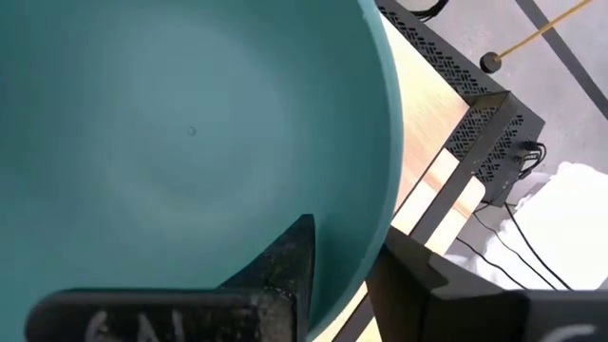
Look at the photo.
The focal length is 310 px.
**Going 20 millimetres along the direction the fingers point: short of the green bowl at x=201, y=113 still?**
yes

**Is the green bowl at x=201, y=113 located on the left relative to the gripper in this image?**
yes

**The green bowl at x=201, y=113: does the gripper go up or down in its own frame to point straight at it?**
up

